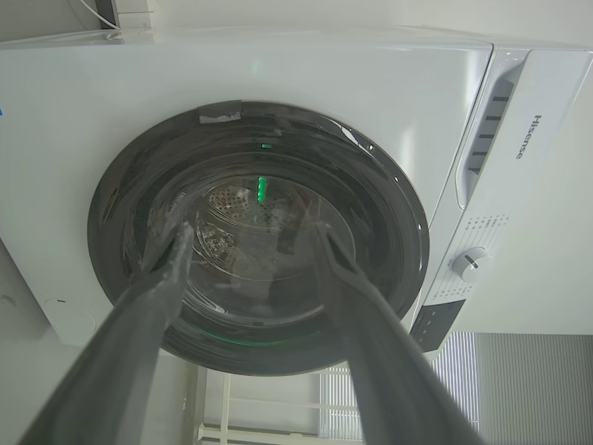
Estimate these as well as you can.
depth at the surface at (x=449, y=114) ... 35.9 cm
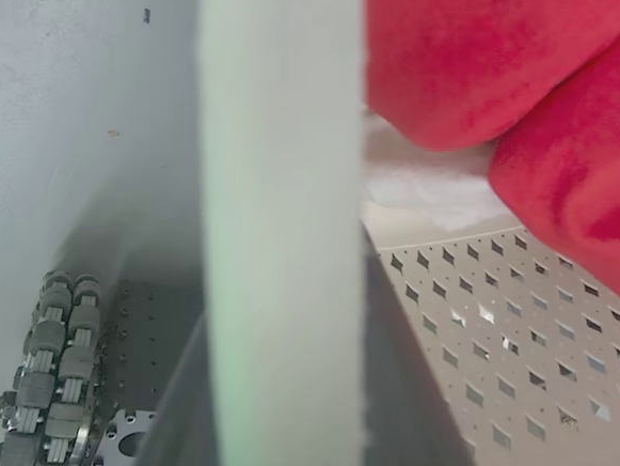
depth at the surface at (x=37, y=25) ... 33.1 cm
